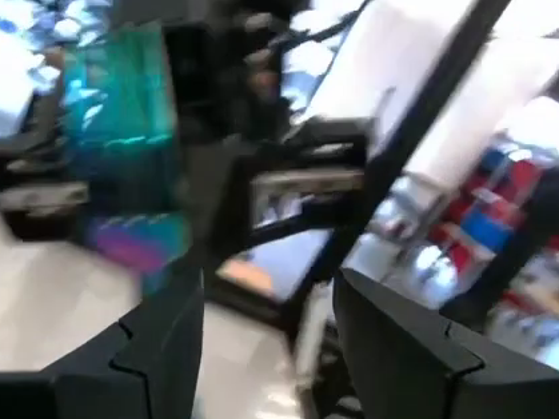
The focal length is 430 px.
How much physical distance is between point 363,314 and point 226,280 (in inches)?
25.21

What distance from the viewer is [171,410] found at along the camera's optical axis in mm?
70

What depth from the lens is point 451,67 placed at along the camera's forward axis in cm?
60.4

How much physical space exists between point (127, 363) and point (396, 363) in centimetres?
4.5

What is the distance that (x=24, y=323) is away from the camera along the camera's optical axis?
43.9 centimetres

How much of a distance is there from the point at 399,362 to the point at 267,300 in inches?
26.32

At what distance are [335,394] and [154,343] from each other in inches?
27.96

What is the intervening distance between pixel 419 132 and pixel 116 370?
2.044 feet

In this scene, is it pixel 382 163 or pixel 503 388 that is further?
pixel 382 163

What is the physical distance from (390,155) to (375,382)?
22.80 inches

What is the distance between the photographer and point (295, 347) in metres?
0.720

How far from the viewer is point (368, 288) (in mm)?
94

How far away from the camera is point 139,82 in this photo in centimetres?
16.8

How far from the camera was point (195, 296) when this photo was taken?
0.088 m

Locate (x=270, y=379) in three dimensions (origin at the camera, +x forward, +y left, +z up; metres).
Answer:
(0.605, 0.015, -0.238)

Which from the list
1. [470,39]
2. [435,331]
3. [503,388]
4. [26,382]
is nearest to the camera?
[26,382]

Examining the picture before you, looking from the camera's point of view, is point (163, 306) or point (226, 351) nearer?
point (163, 306)

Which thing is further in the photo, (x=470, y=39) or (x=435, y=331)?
(x=470, y=39)

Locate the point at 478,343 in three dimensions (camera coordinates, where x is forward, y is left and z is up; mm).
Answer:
(71, -31, -21)

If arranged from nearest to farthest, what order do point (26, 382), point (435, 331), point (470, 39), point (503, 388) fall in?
point (26, 382) < point (503, 388) < point (435, 331) < point (470, 39)

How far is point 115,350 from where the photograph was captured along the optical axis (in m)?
0.063

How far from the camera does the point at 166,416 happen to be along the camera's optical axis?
6.7cm

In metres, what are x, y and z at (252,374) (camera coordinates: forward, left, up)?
(0.594, 0.038, -0.228)
